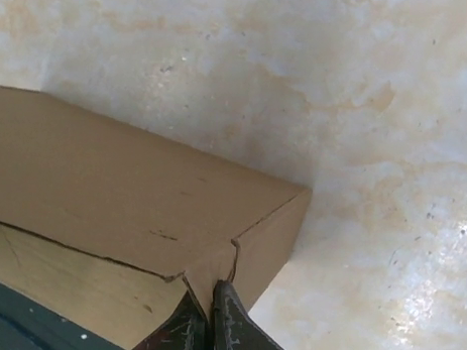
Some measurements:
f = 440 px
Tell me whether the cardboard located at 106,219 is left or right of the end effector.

left

